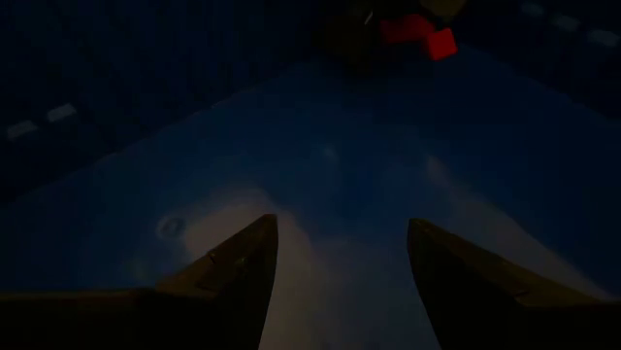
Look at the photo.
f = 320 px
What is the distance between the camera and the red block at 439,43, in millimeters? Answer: I'd estimate 352 mm.
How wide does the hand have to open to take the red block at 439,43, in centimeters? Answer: I'd estimate 3.5 cm.
